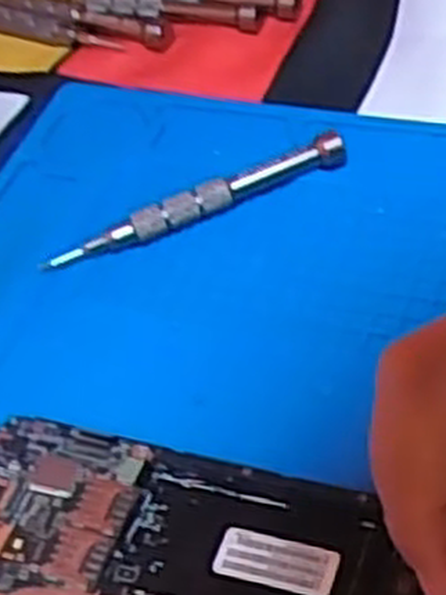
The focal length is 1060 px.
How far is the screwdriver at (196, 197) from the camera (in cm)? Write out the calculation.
Edge pixels: (43, 266), (345, 145)
True span across the line of sight ≈ 10.6 cm
Apparent span = √((345 - 43)² + (266 - 145)²) = 325 px
Distance from the camera = focal length · true span / apparent span = 1060 · 10.6 / 325 = 34.6 cm
